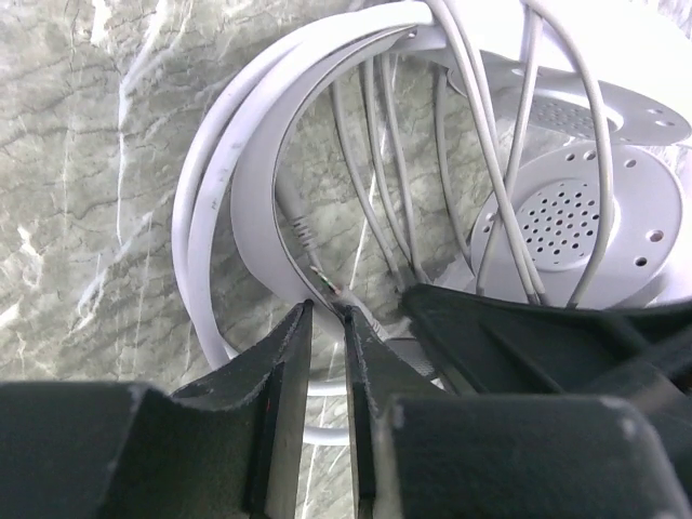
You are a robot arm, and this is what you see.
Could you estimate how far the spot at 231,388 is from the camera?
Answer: Its depth is about 76 millimetres.
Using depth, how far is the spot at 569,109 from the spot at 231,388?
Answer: I get 166 millimetres.
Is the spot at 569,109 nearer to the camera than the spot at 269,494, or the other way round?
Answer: The spot at 269,494, it seems.
